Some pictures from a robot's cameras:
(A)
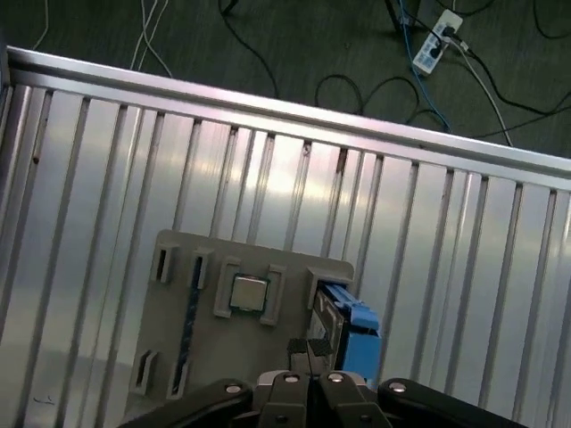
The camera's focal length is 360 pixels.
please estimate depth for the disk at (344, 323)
8.7 in.

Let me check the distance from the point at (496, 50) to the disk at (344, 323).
56.3 in.

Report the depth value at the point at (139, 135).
14.8 in.

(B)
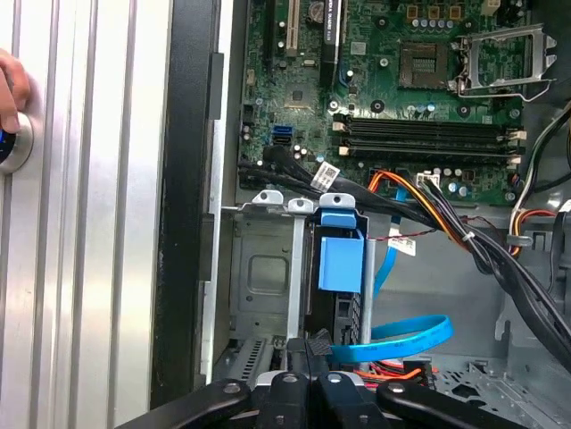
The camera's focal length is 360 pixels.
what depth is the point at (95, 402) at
13.6 in.

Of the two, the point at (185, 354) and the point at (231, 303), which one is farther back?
The point at (231, 303).

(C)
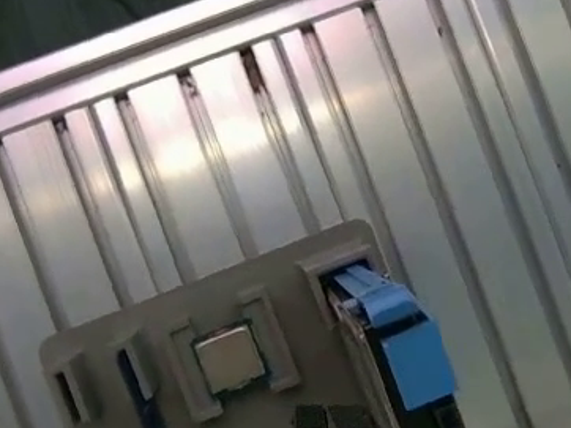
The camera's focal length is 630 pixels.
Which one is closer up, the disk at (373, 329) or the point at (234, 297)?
The disk at (373, 329).

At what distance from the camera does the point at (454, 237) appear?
15.2 in.

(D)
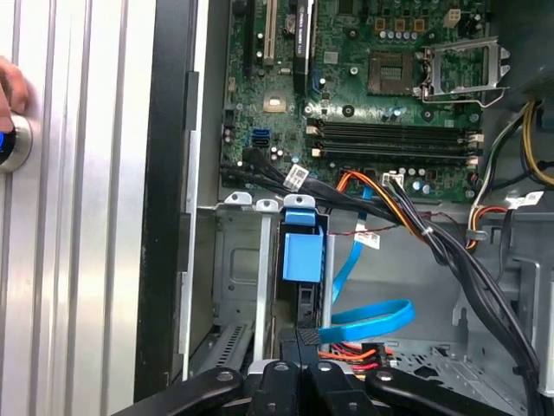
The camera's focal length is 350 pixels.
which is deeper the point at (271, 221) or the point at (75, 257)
The point at (75, 257).

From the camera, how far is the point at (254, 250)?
13.8 in.

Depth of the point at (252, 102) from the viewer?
13.2 in.

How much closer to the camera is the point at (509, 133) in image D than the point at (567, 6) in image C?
3.1 in.

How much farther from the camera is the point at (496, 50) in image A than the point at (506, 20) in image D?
37.5 in.

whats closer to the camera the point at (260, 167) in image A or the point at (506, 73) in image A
The point at (260, 167) in image A.

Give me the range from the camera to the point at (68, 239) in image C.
14.7 in.

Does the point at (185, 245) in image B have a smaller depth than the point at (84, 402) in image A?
Yes.

